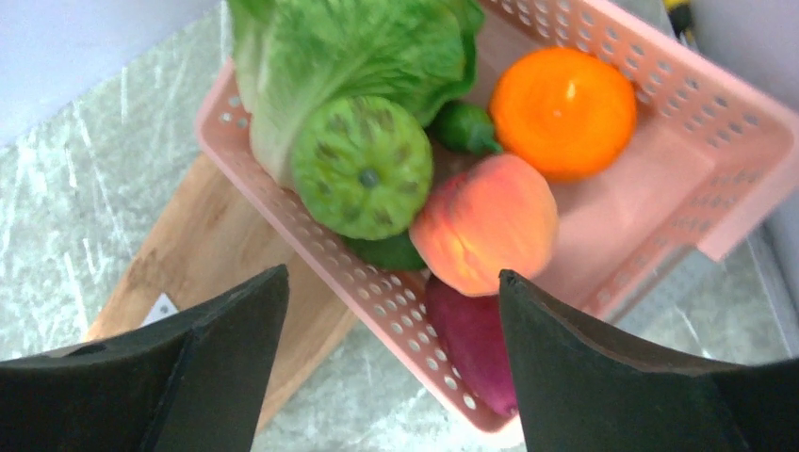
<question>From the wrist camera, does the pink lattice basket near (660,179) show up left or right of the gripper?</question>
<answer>Right for the pink lattice basket near (660,179).</answer>
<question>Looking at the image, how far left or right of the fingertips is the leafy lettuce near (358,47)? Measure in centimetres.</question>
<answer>Around 2.1 centimetres left.</answer>
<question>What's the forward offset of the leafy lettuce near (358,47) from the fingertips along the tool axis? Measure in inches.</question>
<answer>5.1 inches along the approach axis.</answer>
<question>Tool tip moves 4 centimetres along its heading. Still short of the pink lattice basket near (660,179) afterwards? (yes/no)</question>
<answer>yes</answer>
